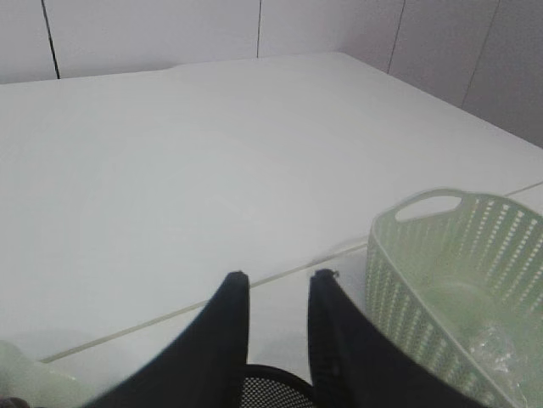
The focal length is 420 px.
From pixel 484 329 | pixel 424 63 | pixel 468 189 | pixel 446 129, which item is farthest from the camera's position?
pixel 424 63

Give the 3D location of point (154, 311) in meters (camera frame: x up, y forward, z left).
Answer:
(-0.099, 0.344, 0.096)

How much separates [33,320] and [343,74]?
0.721 metres

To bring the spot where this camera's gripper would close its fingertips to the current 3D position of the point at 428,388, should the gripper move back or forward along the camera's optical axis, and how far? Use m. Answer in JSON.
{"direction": "back", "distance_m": 0.054}

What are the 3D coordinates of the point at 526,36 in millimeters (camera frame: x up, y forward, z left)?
(412, 1124, -680)

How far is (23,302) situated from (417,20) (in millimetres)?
1063

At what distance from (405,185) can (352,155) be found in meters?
0.091

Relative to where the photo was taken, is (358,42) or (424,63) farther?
(424,63)

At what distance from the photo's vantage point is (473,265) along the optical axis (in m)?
0.384

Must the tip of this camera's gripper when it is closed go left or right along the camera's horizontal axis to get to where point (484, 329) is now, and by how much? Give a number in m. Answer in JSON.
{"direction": "right", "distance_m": 0.146}

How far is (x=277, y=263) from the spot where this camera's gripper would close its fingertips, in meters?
0.282

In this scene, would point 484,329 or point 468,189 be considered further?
point 468,189

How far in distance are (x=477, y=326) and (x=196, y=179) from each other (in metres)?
0.331

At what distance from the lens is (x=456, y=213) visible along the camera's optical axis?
0.363 meters

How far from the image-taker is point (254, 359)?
0.316m

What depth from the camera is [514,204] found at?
0.351m

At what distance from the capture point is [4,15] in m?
0.670

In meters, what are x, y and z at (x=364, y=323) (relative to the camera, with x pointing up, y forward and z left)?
(-0.028, 0.089, -0.020)

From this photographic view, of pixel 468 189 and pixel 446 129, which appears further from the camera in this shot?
pixel 446 129

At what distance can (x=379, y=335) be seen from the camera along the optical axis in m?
0.085

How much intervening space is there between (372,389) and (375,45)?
109.1 cm

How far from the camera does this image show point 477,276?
386 millimetres

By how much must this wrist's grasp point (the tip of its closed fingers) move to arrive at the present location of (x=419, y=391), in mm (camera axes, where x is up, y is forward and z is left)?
(1, -56, -20)

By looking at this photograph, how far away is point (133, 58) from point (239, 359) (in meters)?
0.804

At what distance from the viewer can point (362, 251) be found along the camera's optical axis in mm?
425

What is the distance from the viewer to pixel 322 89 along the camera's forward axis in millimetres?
788

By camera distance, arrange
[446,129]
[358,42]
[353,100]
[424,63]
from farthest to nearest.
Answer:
[424,63] > [358,42] > [353,100] > [446,129]
